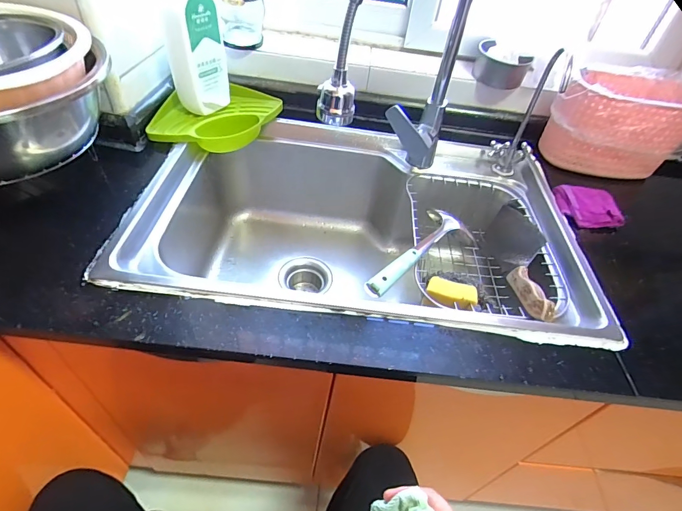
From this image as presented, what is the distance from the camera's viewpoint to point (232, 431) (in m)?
1.060

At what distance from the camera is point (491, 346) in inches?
18.75

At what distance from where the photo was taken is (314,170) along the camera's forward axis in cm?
84.7

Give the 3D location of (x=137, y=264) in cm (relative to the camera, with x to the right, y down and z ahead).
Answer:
(-27.3, 1.1, 51.6)

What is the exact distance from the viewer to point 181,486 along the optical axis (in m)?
0.985

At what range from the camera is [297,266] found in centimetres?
79.5

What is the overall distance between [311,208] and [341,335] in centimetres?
48.3

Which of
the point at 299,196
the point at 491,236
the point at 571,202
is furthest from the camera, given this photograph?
the point at 299,196

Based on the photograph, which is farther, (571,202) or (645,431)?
(645,431)

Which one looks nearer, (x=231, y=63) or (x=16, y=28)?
(x=16, y=28)

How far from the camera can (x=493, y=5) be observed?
2.988 feet

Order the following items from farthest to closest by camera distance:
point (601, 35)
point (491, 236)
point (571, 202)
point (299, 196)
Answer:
point (601, 35), point (299, 196), point (491, 236), point (571, 202)

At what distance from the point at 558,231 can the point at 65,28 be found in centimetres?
78.2

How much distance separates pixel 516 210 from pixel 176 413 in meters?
0.975

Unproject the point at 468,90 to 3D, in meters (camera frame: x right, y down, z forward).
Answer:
(0.266, -0.345, 0.805)

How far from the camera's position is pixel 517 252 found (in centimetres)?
69.3

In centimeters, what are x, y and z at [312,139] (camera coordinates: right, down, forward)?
(-6.0, -24.2, 80.4)

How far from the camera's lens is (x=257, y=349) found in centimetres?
43.9

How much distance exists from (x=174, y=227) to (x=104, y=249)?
0.123 metres

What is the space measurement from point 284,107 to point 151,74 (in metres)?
0.250

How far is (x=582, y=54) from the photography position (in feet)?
2.570

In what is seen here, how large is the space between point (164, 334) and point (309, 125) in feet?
1.691
